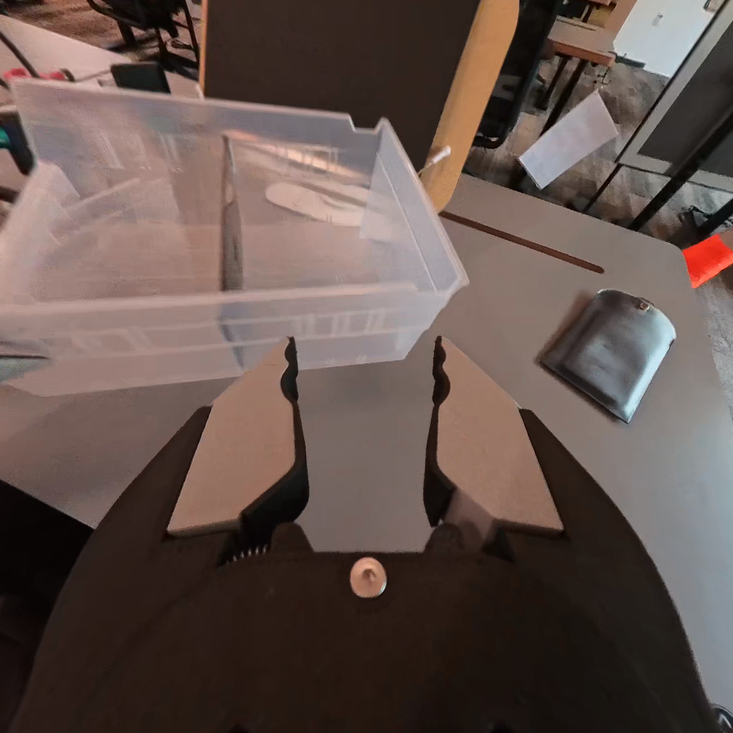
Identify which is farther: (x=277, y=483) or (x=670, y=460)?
(x=670, y=460)

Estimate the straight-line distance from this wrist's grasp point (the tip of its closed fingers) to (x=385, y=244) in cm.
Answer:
16.6

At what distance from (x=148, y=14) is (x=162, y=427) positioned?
111.32 inches

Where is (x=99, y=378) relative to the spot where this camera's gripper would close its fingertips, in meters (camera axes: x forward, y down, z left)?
(0.044, 0.022, 0.170)

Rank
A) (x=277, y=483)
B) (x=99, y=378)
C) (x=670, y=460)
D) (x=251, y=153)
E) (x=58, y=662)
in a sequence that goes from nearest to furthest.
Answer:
(x=58, y=662) → (x=277, y=483) → (x=99, y=378) → (x=251, y=153) → (x=670, y=460)

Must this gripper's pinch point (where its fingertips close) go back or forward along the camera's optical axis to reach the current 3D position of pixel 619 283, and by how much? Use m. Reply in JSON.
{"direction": "forward", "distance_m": 0.344}

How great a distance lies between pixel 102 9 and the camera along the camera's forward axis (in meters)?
1.878

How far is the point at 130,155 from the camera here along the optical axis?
256mm

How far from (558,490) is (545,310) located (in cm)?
44.6

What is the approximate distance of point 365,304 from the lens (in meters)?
0.182

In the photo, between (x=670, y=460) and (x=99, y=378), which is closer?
(x=99, y=378)

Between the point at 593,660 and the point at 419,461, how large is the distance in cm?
26.8

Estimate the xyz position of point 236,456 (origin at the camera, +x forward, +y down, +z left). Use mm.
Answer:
(75, 22, 32)

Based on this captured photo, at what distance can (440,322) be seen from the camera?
0.405 meters

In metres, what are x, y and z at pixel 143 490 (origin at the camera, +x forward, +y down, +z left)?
(0.067, 0.027, 0.049)

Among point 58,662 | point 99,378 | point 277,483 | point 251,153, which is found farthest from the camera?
point 251,153

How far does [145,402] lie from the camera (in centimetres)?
30.0

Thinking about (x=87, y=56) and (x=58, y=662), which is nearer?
(x=58, y=662)

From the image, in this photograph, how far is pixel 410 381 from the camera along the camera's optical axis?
1.151 ft

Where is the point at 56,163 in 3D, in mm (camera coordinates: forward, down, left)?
(246, -162, 248)

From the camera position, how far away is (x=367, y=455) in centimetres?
30.0

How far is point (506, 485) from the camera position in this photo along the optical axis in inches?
2.73

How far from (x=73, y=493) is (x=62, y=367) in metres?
0.144

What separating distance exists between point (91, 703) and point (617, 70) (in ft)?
21.856

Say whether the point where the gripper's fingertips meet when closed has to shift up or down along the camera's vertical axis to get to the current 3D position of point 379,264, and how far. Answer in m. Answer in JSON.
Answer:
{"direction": "up", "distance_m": 0.082}

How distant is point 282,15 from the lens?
0.333 meters

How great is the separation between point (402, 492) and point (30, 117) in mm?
410
